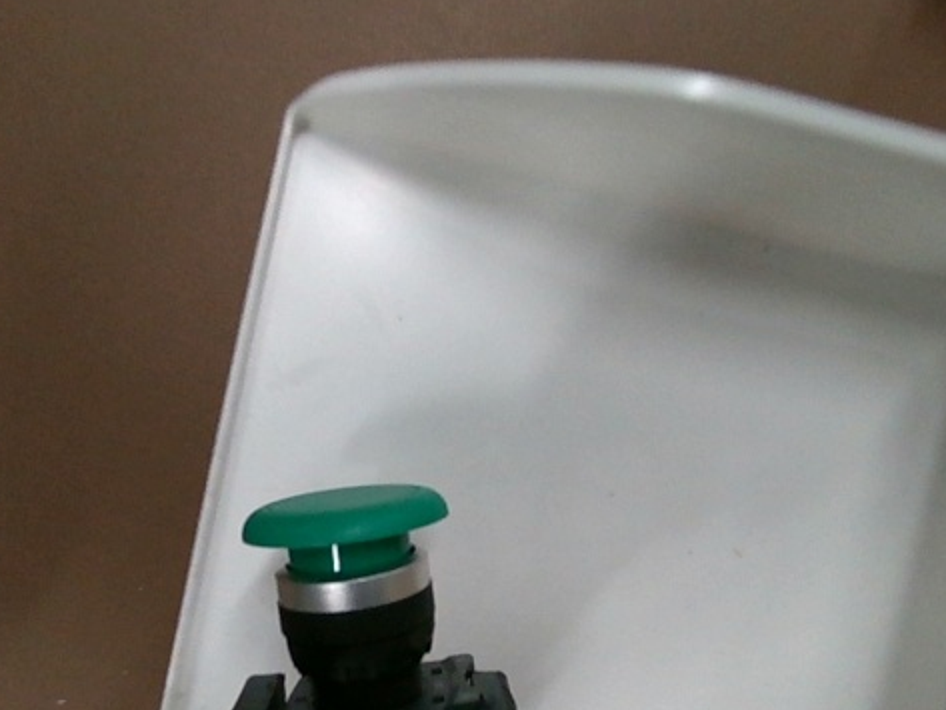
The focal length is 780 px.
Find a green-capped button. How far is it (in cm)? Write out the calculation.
Position in the image: (339, 535)
Edges: (252, 545), (432, 522)
Span in pixels = sqrt((432 - 252)^2 + (545 - 522)^2) = 181 px
Real span ≈ 3.3 cm
Depth = focal length * real span / span in pixels = 780 * 3.3 / 181 = 14.2 cm
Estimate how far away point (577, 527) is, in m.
0.203
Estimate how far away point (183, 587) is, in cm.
27.4
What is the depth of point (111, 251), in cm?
26.6
